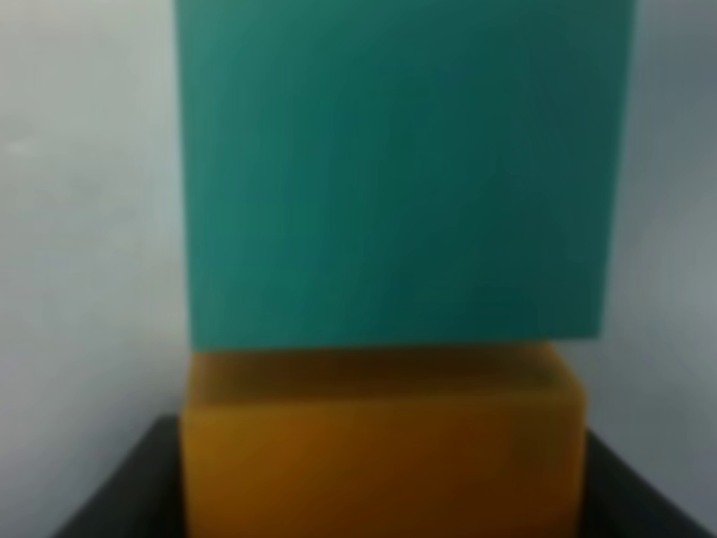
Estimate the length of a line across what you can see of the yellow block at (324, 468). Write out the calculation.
Physical size ≈ 4.3 cm
Edges: (184, 468), (581, 468)
Apparent size = 581 - 184 = 397 px
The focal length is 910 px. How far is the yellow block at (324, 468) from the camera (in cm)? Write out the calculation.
Depth = focal length · physical size / apparent size = 910 · 4.3 / 397 = 9.9 cm
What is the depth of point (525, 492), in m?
0.099
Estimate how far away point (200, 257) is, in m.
0.087
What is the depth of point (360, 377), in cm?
9.8
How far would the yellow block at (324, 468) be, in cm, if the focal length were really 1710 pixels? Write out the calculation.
Depth = focal length · physical size / apparent size = 1710 · 4.3 / 397 = 18.5 cm
